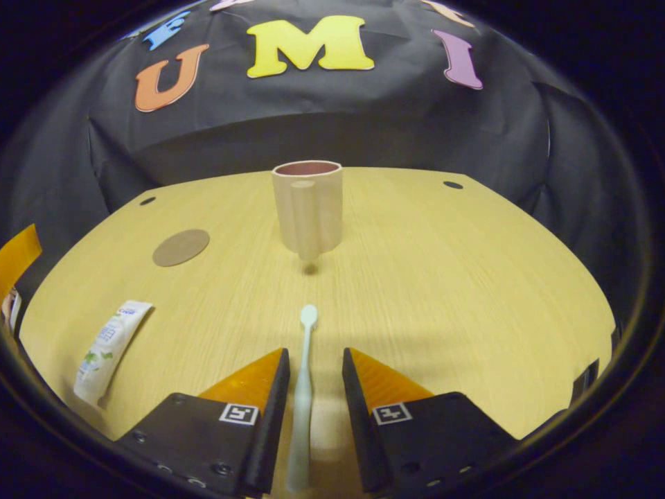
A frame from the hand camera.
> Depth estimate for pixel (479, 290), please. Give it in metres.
0.194 metres.
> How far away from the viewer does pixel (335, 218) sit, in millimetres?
240 millimetres from the camera.
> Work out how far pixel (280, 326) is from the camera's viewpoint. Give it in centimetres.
Somewhere near 16.4 centimetres.
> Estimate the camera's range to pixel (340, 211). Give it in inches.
The depth is 9.6 inches.
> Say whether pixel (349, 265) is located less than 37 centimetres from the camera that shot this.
Yes
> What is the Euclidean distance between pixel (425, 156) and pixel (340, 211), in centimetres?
Best guess: 48.5 centimetres.
